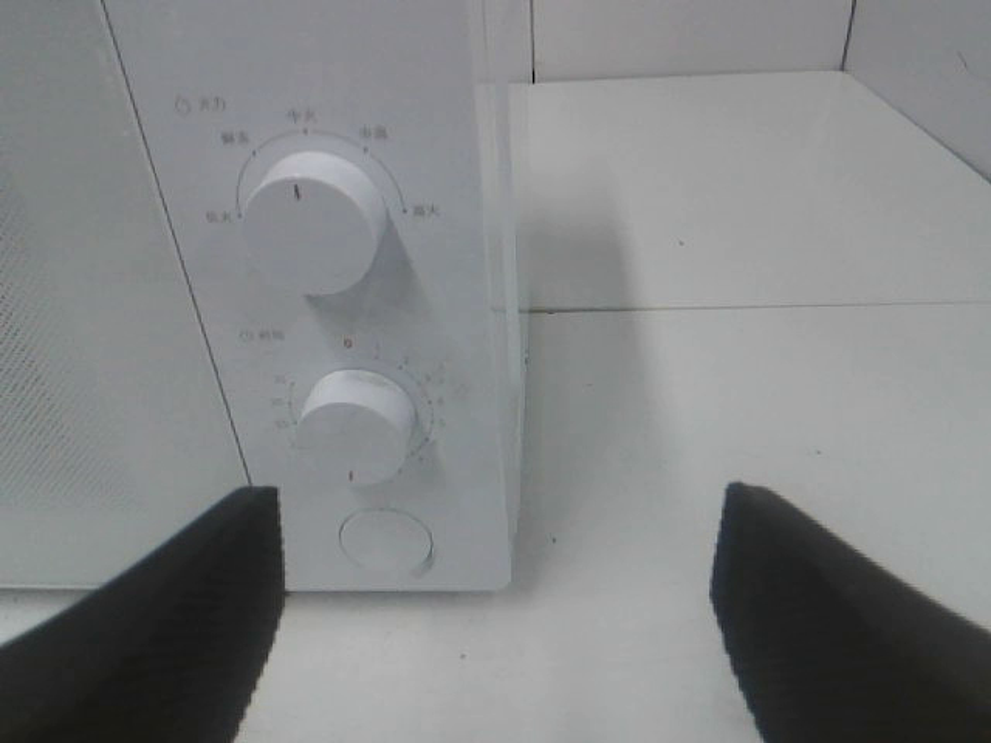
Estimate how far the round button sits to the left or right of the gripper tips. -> Left 1.6 inches.
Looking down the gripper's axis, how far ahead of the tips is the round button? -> 6.0 inches.
